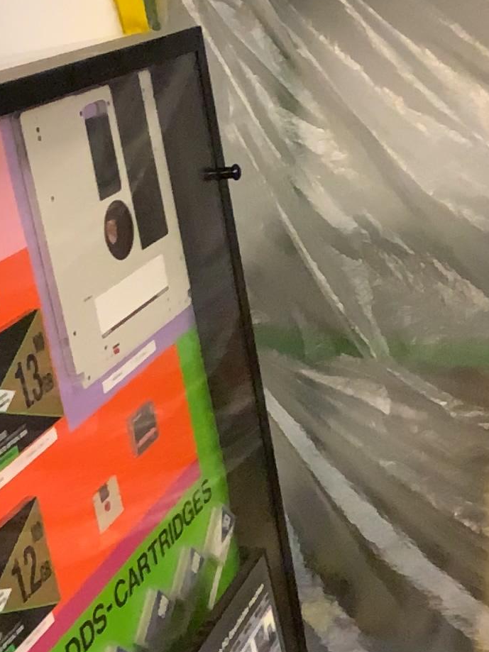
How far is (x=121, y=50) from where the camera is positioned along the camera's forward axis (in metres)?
1.38

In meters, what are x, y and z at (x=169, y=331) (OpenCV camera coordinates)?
(-0.11, 0.01, 1.64)

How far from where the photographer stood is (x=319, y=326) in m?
1.91

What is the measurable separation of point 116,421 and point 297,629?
0.57 meters

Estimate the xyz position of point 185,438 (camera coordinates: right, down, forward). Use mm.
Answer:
(-87, 167, 1705)

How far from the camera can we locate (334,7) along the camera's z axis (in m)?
1.67

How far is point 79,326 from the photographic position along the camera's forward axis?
140 centimetres

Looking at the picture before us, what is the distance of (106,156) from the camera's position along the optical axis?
146cm

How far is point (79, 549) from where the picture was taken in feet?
4.64

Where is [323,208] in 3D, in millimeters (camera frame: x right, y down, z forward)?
(128, -189, 1816)

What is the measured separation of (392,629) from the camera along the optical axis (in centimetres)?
208

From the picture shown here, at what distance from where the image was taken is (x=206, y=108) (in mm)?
1626

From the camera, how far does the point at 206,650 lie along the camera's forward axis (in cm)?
147
